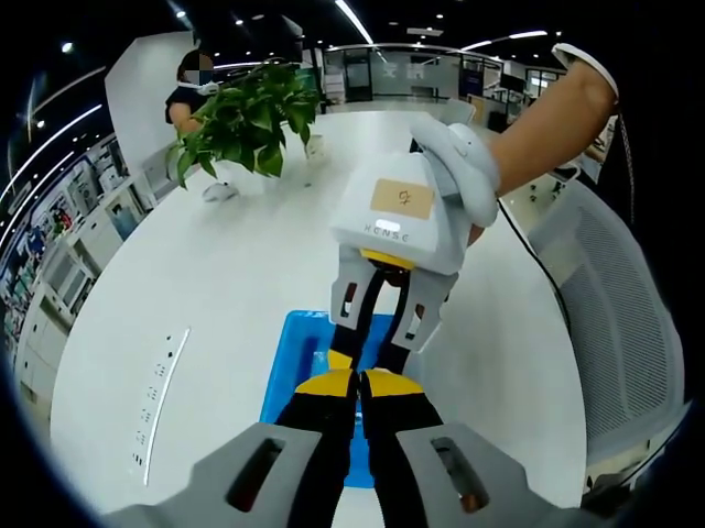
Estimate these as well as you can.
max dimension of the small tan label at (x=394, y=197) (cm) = 2.6
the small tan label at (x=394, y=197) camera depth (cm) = 9.6
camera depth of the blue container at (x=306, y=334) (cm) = 26.2
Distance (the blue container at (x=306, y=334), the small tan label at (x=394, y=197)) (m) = 0.214
